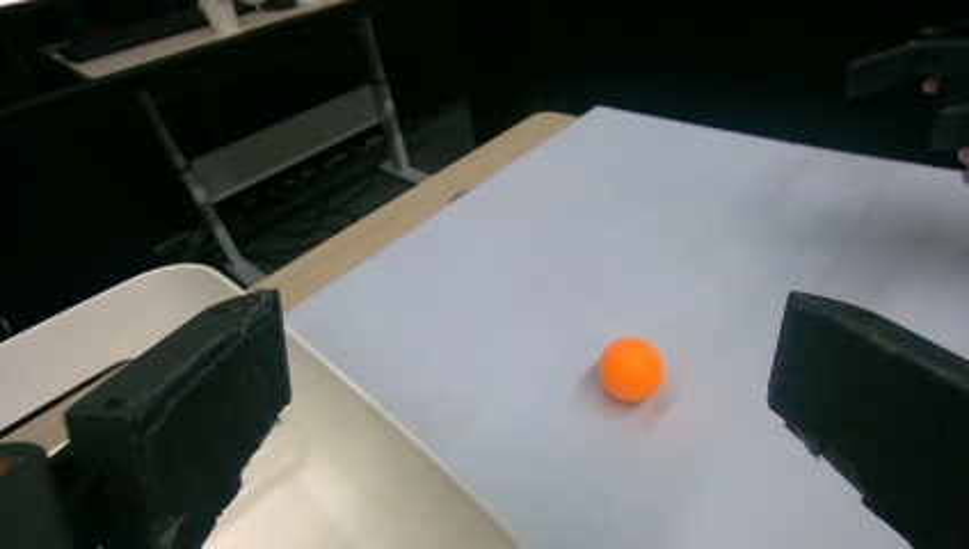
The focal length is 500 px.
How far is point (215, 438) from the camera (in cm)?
6.6
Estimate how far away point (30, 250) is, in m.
1.25
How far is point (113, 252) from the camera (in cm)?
135.6
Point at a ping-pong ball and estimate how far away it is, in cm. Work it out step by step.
Location: (631, 360)
Endpoints: (608, 347), (653, 392)
Size in the image = √((653 - 608)² + (392 - 347)²) = 64 px
Physical size ≈ 3.8 cm
Depth = focal length · physical size / size in the image = 500 · 3.8 / 64 = 29.7 cm
